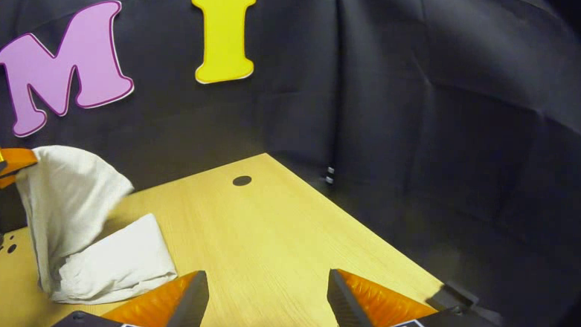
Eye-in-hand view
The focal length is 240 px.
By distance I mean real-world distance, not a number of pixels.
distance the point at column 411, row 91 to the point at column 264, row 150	512 millimetres
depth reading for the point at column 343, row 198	847 millimetres
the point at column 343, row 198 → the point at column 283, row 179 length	310 millimetres
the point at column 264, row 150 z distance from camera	804 millimetres
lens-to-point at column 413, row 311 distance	84 millimetres
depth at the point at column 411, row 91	547 millimetres
